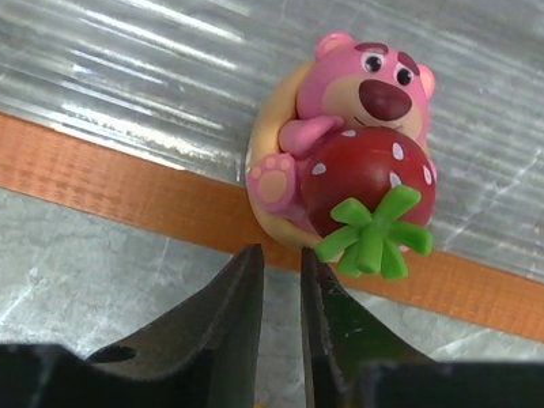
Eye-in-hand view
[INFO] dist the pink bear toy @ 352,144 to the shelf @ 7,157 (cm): 9.6
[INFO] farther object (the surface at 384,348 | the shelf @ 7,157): shelf @ 7,157
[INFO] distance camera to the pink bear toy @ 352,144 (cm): 13.3
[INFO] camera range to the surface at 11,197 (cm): 17.4
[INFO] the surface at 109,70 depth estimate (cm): 17.7
